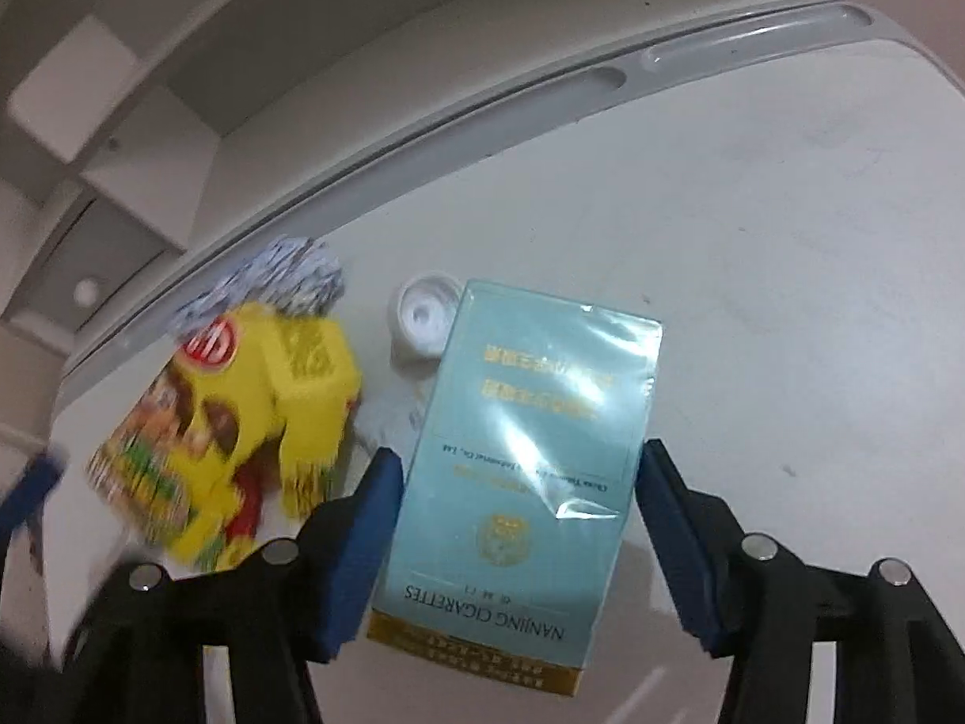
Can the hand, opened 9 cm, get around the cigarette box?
yes
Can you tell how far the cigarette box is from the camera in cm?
roughly 11.7 cm
